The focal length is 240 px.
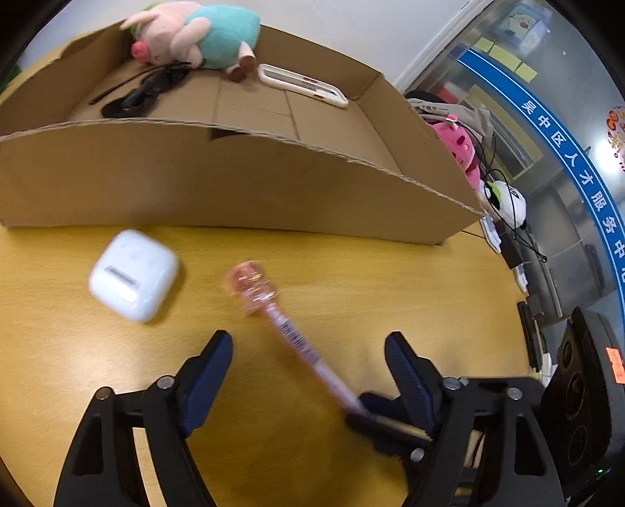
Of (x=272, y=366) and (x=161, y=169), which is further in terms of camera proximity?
(x=272, y=366)

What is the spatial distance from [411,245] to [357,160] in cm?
16.8

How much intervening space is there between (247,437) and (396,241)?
0.689ft

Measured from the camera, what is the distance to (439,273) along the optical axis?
9.76 inches

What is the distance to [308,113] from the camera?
10.29 inches

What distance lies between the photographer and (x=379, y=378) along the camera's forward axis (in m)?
0.152

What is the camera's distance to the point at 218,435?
0.308 feet

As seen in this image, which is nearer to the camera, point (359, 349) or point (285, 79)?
point (359, 349)

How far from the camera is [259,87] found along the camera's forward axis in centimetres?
24.6

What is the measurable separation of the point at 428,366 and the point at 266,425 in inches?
3.43

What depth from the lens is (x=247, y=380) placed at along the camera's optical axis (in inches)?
4.52

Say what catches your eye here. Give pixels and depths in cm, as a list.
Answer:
- pink pen (273,316): 12.7 cm
- round yellow wooden table (390,281): 19.9 cm
- small white case (132,275): 9.1 cm
- big brown cardboard box (195,175): 8.9 cm

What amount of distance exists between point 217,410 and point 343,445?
80mm

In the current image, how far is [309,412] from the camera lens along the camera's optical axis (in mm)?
121

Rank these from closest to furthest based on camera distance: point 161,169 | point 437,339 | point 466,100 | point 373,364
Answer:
point 161,169 → point 373,364 → point 437,339 → point 466,100

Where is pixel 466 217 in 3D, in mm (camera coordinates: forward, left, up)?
(186, -147, 48)

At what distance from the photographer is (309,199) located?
12.9 cm

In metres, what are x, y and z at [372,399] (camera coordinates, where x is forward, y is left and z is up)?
(0.126, -0.038, -0.078)
